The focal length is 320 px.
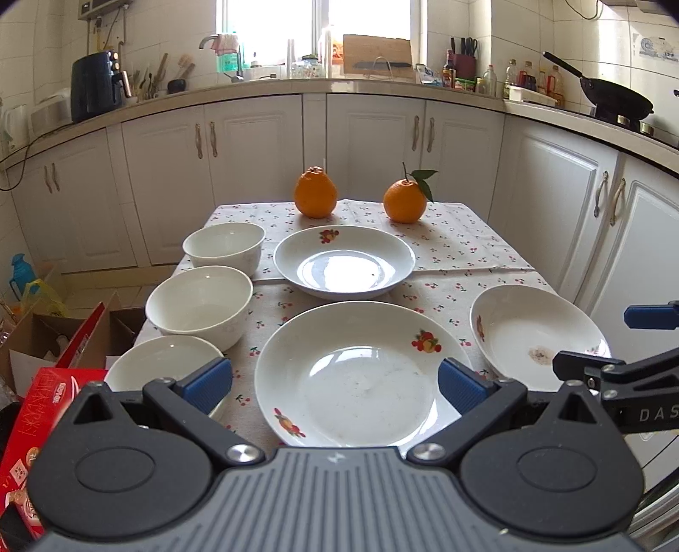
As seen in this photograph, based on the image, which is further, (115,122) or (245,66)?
(245,66)

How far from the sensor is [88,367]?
20.95 inches

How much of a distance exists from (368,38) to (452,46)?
1.459ft

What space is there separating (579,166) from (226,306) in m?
1.043

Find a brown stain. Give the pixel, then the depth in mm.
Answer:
[541,355], 289 mm

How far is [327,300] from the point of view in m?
0.378

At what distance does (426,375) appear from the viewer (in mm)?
275

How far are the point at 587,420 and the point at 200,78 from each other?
71.01 inches

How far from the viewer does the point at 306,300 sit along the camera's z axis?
0.379 metres

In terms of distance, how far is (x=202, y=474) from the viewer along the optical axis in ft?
0.164

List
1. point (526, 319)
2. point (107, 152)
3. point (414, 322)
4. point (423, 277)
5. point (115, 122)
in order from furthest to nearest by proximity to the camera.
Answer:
point (107, 152) > point (115, 122) > point (423, 277) > point (526, 319) > point (414, 322)

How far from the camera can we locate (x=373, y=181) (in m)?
1.223

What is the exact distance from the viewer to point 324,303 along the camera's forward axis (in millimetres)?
374

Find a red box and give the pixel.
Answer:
(47, 404)

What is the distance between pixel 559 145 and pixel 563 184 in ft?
0.457

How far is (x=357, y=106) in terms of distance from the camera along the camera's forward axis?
104.1 centimetres

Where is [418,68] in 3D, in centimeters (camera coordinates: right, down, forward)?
(42.5, -112.1, 131.5)

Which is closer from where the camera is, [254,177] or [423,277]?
[423,277]

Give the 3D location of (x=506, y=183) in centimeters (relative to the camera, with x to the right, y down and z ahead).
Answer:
(73.3, -43.8, 116.8)
